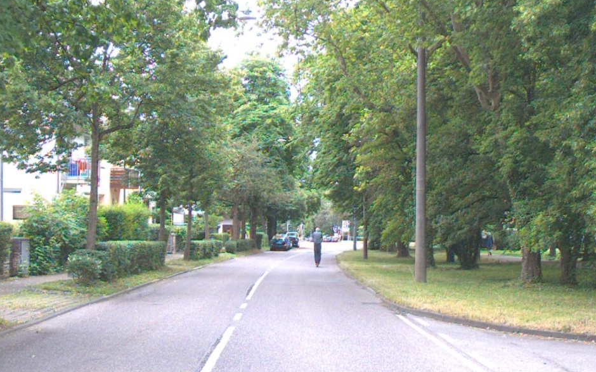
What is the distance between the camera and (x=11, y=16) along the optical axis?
16.3 m

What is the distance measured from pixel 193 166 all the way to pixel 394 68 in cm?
1041

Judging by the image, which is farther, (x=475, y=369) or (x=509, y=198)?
(x=509, y=198)

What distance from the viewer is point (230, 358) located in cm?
1275

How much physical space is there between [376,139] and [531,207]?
64.2 feet

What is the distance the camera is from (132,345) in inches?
557

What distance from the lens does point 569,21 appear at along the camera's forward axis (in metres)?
22.1

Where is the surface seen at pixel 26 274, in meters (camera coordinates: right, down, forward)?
(-8.72, 2.69, 32.85)

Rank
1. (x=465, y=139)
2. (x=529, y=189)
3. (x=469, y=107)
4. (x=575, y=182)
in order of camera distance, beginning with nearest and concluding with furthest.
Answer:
1. (x=575, y=182)
2. (x=529, y=189)
3. (x=469, y=107)
4. (x=465, y=139)

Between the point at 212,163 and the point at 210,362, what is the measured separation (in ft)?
95.7

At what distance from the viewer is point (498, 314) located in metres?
18.6

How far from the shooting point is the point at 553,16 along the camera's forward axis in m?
20.0

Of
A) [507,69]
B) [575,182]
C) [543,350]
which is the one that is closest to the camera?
[543,350]

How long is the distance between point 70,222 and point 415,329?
2253 centimetres

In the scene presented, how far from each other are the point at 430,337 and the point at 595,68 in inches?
269

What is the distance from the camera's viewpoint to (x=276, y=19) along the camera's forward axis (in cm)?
4480

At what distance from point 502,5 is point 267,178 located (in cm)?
5455

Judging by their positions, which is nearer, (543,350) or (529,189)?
(543,350)

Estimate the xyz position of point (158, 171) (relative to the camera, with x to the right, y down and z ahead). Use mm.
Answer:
(-5382, -541, 39674)

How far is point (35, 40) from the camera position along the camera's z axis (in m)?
16.6

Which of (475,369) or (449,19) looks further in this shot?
(449,19)

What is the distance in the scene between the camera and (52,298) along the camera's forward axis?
925 inches

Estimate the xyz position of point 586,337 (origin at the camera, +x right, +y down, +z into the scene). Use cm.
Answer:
(453, 227, 1597)
